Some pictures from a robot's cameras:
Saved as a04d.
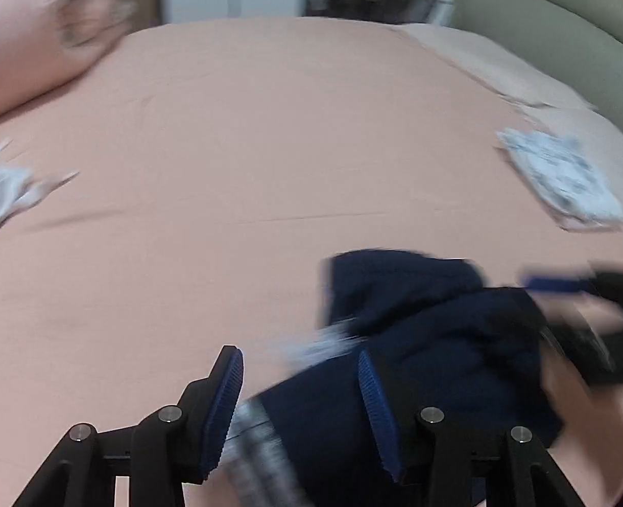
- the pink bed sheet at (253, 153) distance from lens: 25.1 cm.
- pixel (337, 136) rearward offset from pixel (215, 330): 12.3 cm.
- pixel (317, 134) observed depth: 27.9 cm.
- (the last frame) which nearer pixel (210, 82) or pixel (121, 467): Pixel (121, 467).
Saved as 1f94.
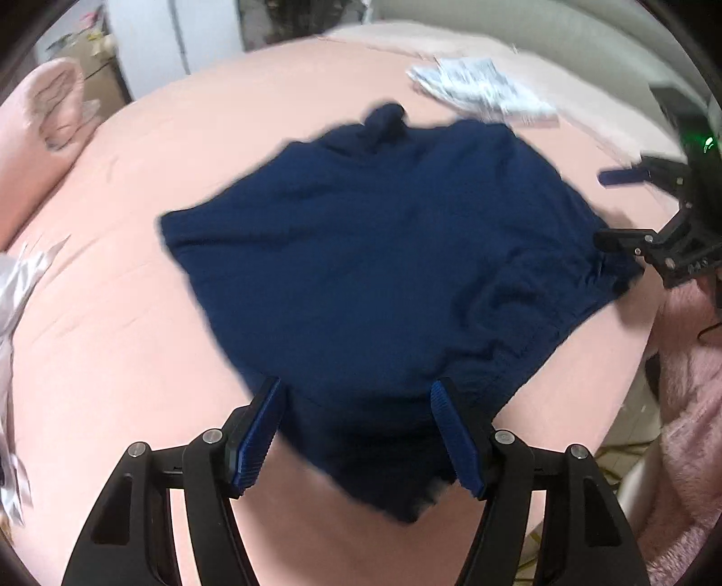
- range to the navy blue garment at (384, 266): 14.9 cm.
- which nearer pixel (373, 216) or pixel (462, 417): Pixel (462, 417).
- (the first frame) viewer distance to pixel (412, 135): 30.4 cm.
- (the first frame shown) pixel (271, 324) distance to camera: 16.4 cm.
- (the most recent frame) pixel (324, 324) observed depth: 13.7 cm.
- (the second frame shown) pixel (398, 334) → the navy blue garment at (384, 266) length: 3.9 cm.
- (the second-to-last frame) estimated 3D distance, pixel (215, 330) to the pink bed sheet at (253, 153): 15.5 cm.
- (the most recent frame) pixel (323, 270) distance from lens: 14.6 cm.
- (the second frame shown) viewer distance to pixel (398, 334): 13.4 cm.
